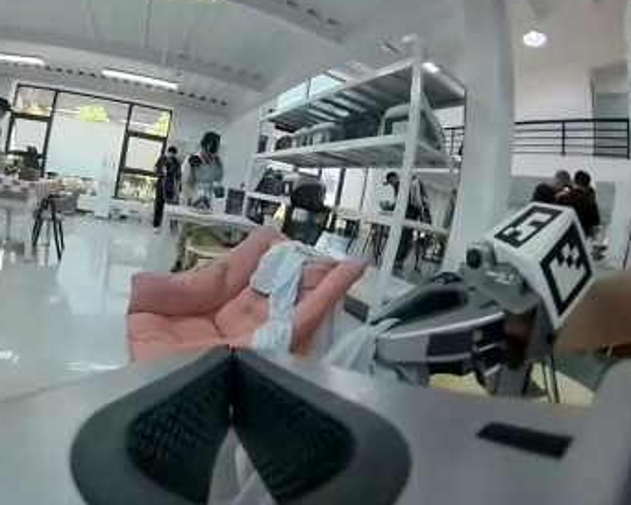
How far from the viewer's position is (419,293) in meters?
0.27

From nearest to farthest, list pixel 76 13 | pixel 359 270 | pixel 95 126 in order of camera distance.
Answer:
pixel 359 270 < pixel 76 13 < pixel 95 126

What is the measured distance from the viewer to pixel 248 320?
3.666ft

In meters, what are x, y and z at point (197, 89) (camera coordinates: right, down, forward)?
(-1.935, -2.850, 4.008)

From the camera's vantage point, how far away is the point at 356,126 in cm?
184.5

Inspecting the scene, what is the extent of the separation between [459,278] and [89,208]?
18.131 feet

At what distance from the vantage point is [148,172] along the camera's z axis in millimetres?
4206

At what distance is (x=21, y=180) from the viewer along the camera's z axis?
1.50 m

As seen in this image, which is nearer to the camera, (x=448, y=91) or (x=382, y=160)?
(x=448, y=91)

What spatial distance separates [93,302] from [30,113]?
4469 mm

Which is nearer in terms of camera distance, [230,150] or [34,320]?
[34,320]

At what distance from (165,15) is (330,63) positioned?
78.34 inches

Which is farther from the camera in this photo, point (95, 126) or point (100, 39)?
point (95, 126)

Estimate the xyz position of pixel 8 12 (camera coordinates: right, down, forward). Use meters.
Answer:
(-3.495, -2.907, 1.198)

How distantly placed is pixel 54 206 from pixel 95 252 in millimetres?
832

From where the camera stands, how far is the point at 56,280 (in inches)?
66.94

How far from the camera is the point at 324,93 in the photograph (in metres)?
1.93

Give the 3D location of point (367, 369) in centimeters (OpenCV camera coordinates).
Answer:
(4.3, 9.0, 22.2)

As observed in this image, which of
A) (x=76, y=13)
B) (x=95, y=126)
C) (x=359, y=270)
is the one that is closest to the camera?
(x=359, y=270)

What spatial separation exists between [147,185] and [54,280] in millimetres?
3043

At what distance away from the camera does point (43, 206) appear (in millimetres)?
1818

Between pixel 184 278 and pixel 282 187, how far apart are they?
1.72 metres

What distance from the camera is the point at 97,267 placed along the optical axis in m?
2.25
